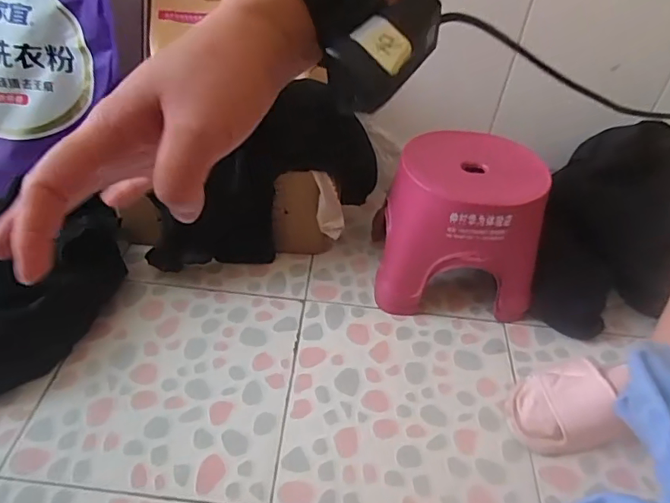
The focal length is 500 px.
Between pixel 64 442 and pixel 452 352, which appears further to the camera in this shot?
pixel 452 352

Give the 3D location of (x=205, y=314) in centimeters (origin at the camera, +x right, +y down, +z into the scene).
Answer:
(-18.8, 9.1, 72.2)

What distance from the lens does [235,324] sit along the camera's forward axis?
0.71 metres

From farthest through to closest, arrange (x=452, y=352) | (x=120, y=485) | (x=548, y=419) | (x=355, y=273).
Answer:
(x=355, y=273) > (x=452, y=352) > (x=548, y=419) > (x=120, y=485)

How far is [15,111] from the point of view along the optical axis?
808 mm

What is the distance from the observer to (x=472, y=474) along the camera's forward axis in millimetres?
582

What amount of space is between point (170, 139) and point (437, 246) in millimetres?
513

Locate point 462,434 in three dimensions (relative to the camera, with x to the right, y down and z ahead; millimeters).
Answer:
(159, 227, 621)

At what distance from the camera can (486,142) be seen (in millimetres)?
748

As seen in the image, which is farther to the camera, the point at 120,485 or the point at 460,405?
the point at 460,405

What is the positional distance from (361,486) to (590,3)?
2.441 feet

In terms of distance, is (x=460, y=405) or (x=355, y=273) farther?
(x=355, y=273)

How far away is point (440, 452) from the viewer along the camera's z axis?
601 mm

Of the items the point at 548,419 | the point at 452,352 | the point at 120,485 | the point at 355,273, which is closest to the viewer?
the point at 120,485

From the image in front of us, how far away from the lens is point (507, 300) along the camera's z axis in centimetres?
73.2

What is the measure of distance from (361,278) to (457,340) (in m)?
0.18

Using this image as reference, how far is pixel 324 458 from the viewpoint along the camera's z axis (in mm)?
587

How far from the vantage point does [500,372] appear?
2.273 feet

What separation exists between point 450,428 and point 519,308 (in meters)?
0.22

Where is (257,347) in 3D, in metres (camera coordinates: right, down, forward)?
(-0.107, 0.133, 0.692)

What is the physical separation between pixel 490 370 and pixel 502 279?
12.9 cm

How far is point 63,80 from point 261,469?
2.188 ft

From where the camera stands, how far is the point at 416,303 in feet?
2.45
